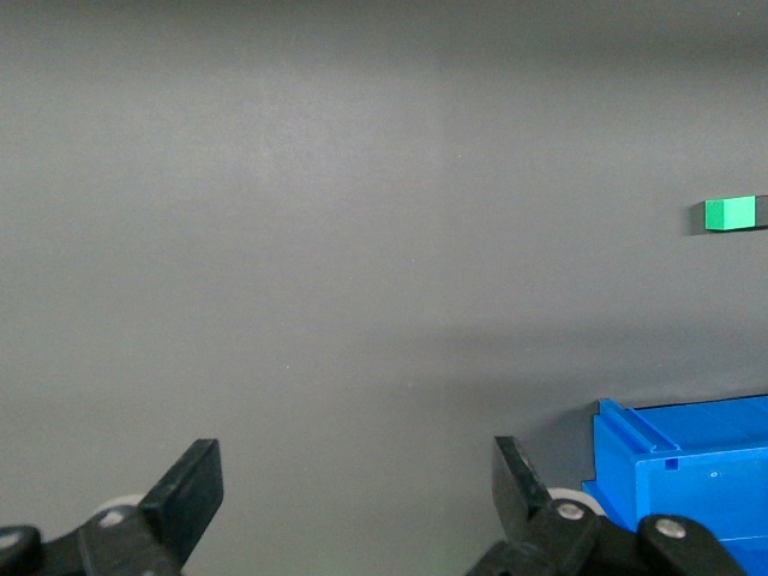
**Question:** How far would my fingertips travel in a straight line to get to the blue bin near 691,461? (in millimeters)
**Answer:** The blue bin near 691,461 is 445 mm away.

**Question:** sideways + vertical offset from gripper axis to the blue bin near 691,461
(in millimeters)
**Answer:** It's 314 mm to the right and 131 mm down in the gripper's frame.

